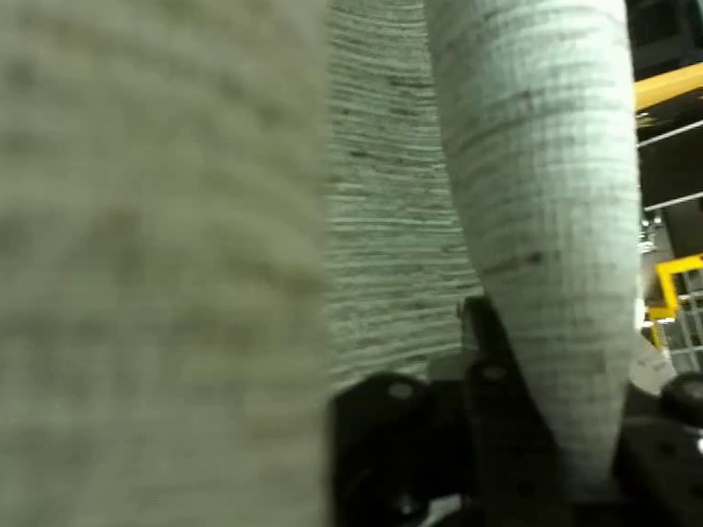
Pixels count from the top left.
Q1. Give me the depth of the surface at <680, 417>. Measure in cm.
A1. Its depth is about 11.4 cm.

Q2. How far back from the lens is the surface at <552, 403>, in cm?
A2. The surface at <552, 403> sits about 11.1 cm away.

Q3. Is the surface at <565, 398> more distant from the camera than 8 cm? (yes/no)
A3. Yes

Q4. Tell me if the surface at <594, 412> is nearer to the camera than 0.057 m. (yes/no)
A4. No

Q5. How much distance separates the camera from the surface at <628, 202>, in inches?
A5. Roughly 4.3 in.

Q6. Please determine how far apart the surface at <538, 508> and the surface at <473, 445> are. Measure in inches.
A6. I get 0.6 in.

